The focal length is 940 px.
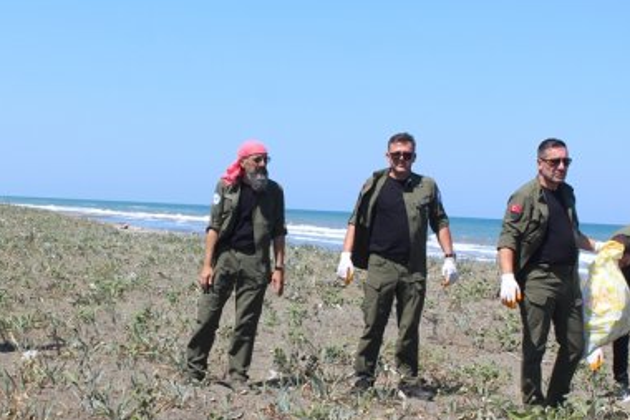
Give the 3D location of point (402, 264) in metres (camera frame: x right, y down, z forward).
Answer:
(0.60, 0.38, 6.63)

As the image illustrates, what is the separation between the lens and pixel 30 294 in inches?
434

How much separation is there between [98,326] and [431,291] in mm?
6313

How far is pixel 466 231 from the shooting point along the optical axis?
7173 cm

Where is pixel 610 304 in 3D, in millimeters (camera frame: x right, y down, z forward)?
(2130, 687, 6988)

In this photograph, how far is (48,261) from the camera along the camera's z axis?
1449 cm

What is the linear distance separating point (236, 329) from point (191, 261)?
9.89 metres

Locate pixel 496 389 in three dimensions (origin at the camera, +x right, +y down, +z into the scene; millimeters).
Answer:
(1313, 1304, 6938)

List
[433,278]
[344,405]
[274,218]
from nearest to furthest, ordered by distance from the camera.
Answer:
[344,405], [274,218], [433,278]

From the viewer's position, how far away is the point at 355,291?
13345mm

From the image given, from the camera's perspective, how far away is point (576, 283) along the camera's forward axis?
6.35 m

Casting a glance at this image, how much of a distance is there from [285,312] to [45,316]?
3088 millimetres

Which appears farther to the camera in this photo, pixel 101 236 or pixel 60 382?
pixel 101 236

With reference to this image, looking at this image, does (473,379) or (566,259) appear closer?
(566,259)

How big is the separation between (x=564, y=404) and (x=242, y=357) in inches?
87.3

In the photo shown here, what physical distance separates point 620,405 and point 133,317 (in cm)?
528

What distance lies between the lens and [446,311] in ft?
39.6

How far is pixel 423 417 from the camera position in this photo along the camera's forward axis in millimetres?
5883

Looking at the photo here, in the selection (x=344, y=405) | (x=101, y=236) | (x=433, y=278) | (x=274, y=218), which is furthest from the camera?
(x=101, y=236)

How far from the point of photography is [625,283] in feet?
23.7

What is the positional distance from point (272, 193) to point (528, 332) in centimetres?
204

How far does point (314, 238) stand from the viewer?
47.4m
